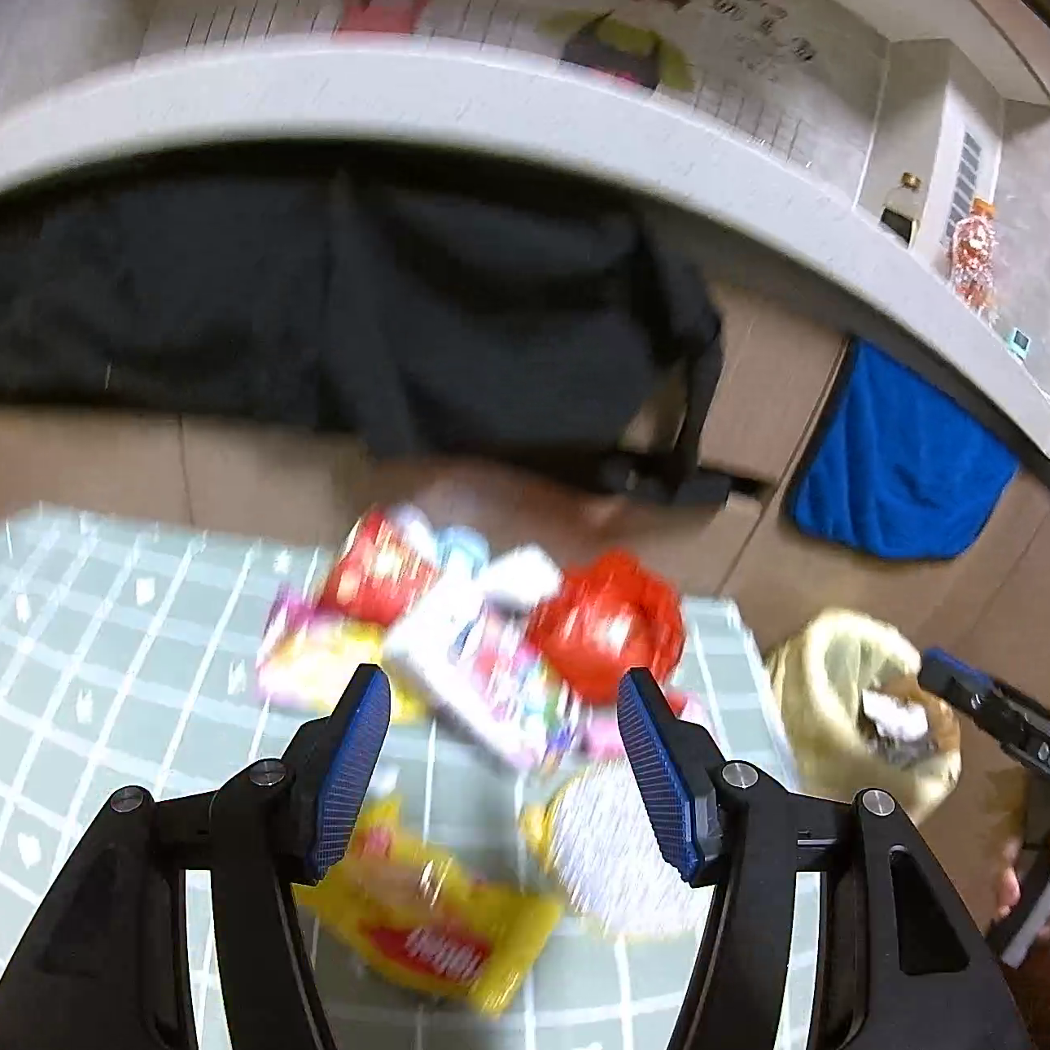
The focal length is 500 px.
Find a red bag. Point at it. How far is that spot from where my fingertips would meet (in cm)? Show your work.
Where the fingertips would meet: at (499, 673), depth ≈ 13.1 cm
Red bag: at (614, 616), depth ≈ 27.9 cm
Forward = object depth - fingertip depth = 27.9 - 13.1 = 14.8 cm
Right of the fingertips ≈ 6.6 cm
Down from the fingertips ≈ 0.7 cm
Total distance = √(forward² + right² + down²) = √(14.8² + 6.6² + 0.7²) = 16.2 cm
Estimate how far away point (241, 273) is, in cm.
21.7
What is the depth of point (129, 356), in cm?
23.3
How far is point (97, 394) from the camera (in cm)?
25.0
